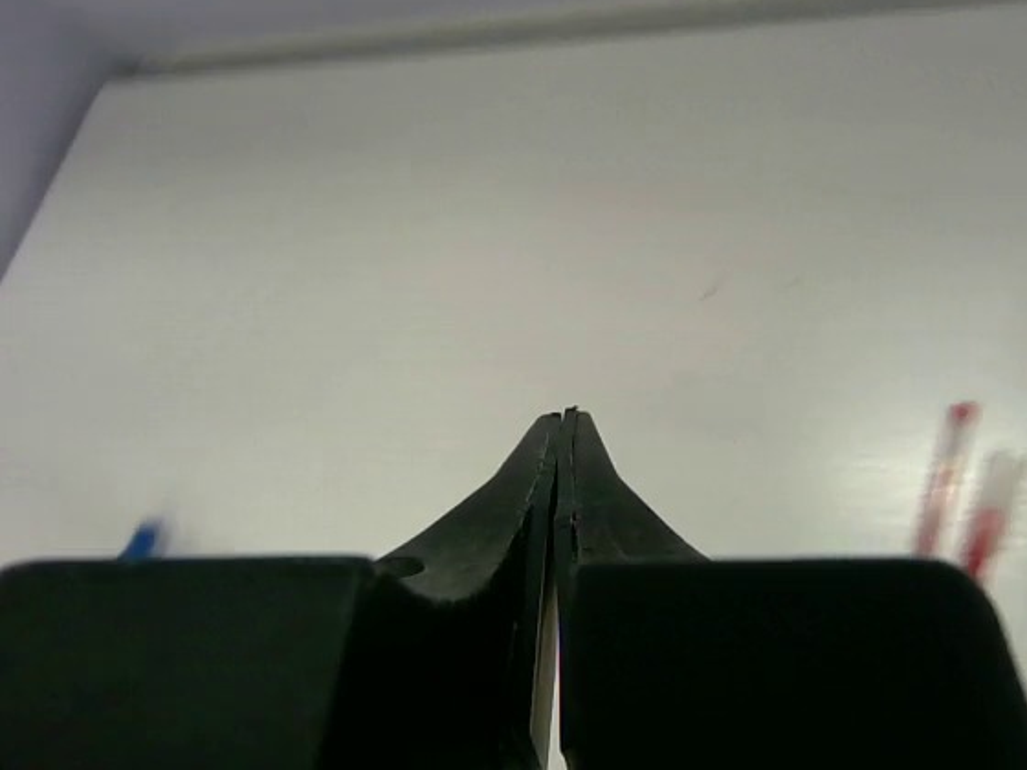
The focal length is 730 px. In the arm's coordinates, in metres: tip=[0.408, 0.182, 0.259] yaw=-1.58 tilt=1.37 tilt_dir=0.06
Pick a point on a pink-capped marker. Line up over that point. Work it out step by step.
Pink-capped marker: pixel (956, 440)
Where the gripper would land: (753, 590)
Offset right in the image ≈ 0.101 m
Offset up in the image ≈ 0.059 m
Image right, in the arm's axes = (cos(yaw), sin(yaw)) = (cos(-1.58), sin(-1.58)) = (-0.009, -1.000)
Image up, in the arm's axes = (-sin(yaw), cos(yaw)) = (1.000, -0.009)
Move = offset right · image right + offset up · image up = 0.101 · (-0.009, -1.000) + 0.059 · (1.000, -0.009) = (0.058, -0.102) m
New position = tip + move = (0.408, 0.182) + (0.058, -0.102) = (0.466, 0.080) m
Distance to move = √(0.058² + (-0.102)²) = 0.117 m
Already lined up (within 0.02 m)? 0.117 ≥ 0.02, so no
